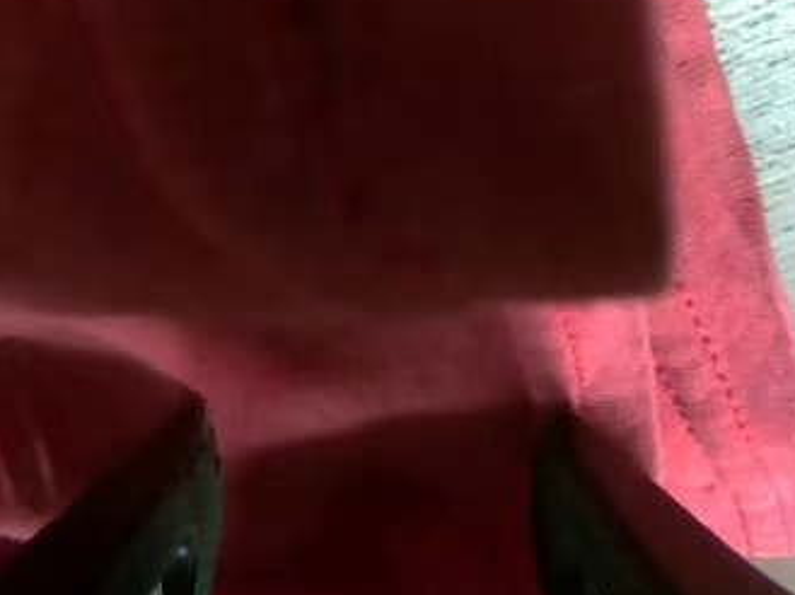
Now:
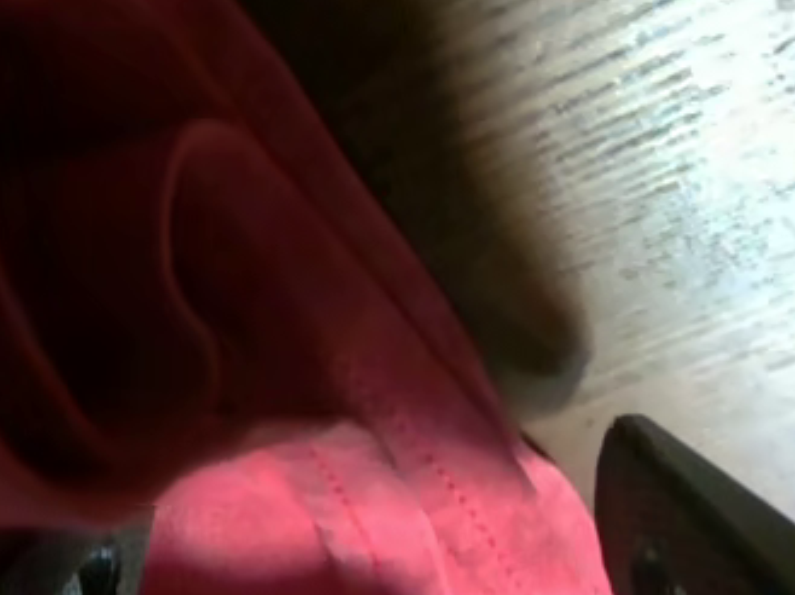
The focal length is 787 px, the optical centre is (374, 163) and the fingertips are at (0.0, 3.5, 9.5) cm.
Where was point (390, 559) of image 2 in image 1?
[600, 403]
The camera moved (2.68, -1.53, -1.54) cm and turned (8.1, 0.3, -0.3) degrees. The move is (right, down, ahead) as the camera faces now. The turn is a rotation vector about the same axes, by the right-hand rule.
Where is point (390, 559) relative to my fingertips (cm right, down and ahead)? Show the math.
In image 1: (600, 403)
Lens distortion: small
With the camera's turn undone = (600, 403) rotated by (-8.1, -0.3, 0.3) degrees = (606, 532)
Shift in x = 606 − 390 = 216 px
Pixels from centre = 606 − 374 = 232 px
Depth = (focal length × move right − pixels from centre × move ahead) / shift = (787 × 2.68 − 232 × (-1.54)) / 216 = (2109.16 − (-357.28)) / 216 = 2466.44 / 216 = 11.4 cm
Right of the camera = (x − centre x) × depth / focal length = (390 − 374) × 11.4 / 787 = 0.2 cm
Down from the camera = (y − centre y) × depth / focal length = (559 − 163) × 11.4 / 787 = 5.7 cm
Offset = (right, down, depth) − fingertips = (0.2, 5.7, 11.4) − (0.0, 3.5, 9.5) = (0.2, 2.2, 1.9) cm
Between the fingers? no
